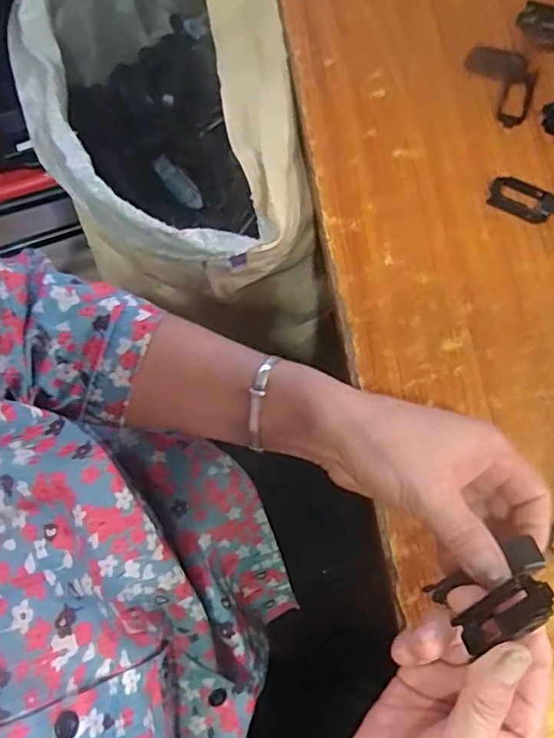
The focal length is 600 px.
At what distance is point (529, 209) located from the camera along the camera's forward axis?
0.437 meters

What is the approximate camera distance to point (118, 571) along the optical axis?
349 millimetres

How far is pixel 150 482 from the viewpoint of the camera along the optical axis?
43.9cm

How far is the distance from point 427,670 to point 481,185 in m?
0.343

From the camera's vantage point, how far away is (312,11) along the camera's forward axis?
50.6 cm

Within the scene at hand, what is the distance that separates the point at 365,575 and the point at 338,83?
41.5cm

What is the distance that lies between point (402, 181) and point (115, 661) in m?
0.374

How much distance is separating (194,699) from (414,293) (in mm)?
314

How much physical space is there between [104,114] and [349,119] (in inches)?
12.10

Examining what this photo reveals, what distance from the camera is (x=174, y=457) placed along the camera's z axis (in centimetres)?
44.9

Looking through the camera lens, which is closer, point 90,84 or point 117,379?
point 117,379

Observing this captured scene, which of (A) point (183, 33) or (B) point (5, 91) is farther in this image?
(B) point (5, 91)

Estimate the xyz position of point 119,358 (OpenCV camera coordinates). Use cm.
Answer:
(-8.9, -0.5, 34.6)

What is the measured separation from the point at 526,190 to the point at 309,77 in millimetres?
195

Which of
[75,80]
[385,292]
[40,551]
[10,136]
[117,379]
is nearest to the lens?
[40,551]

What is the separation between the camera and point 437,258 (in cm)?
43.6

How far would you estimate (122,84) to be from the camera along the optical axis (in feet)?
2.215

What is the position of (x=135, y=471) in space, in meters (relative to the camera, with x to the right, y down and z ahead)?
(-0.103, 0.075, 0.440)

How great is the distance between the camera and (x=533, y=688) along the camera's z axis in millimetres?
273

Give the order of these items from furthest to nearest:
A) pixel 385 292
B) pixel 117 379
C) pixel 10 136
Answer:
pixel 10 136
pixel 385 292
pixel 117 379

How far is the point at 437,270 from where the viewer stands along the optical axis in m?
0.433

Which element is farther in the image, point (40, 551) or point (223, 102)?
point (223, 102)

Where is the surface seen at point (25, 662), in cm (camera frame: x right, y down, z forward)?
(-10.7, 12.6, 25.5)
